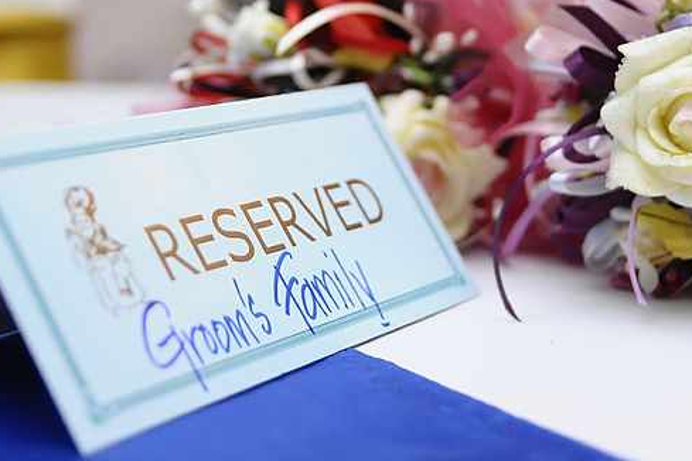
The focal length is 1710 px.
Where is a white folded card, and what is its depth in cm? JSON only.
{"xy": [159, 255], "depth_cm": 47.5}
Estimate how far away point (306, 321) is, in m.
0.504
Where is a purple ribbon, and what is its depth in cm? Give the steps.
Location: (511, 198)
Edge pixels: (498, 296), (569, 132)
Size in the image = √((569 − 498)² + (296 − 132)²) = 179 px
True size ≈ 5.7 cm
Distance from the camera = focal length × true size ÷ size in the image = 1710 × 5.7 ÷ 179 = 54.5 cm
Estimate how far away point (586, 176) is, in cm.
56.0
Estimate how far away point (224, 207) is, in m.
0.505
